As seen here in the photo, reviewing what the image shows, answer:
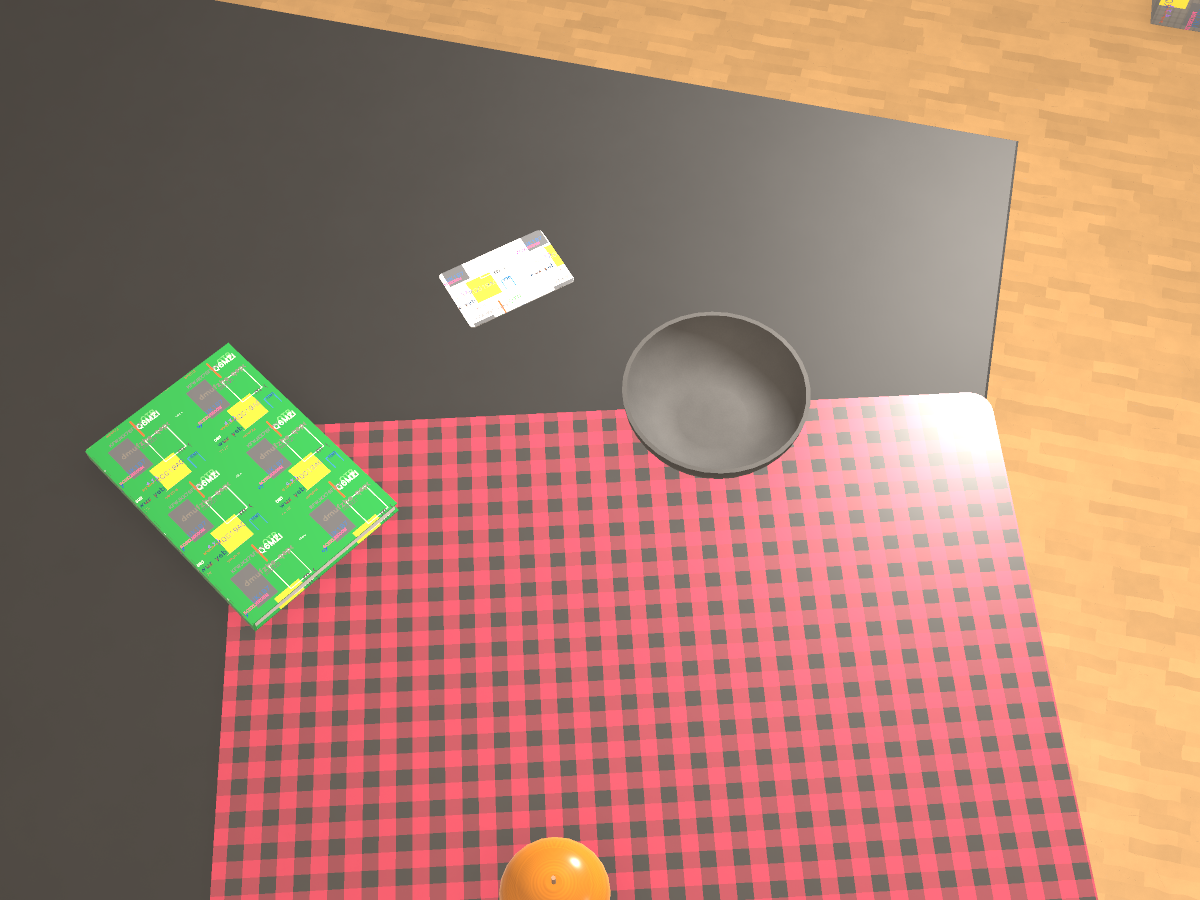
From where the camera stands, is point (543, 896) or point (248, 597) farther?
point (248, 597)

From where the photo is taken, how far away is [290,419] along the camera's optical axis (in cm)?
104.0

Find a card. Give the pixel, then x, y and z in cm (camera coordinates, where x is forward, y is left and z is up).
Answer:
[506,278], at (111.4, 6.9, 12.6)

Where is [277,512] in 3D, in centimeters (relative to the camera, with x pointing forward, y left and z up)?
(100.6, 21.4, -4.2)

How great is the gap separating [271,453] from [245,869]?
278 mm

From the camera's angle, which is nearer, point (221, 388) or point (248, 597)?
point (248, 597)

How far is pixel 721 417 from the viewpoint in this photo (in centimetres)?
105.1

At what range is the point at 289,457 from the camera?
40.39 inches

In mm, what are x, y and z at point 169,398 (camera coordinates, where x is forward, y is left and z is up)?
(1048, 298, 36)

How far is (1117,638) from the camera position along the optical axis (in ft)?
6.13

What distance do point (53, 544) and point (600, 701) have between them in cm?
38.1

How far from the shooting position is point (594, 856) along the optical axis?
2.841 ft

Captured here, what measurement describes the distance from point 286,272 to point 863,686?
1.681ft

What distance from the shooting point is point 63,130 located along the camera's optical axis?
1.18m

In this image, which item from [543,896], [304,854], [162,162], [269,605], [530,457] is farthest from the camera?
[162,162]

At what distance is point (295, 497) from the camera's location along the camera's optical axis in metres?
1.01

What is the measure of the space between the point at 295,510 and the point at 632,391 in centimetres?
24.1

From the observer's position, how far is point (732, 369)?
106.5cm
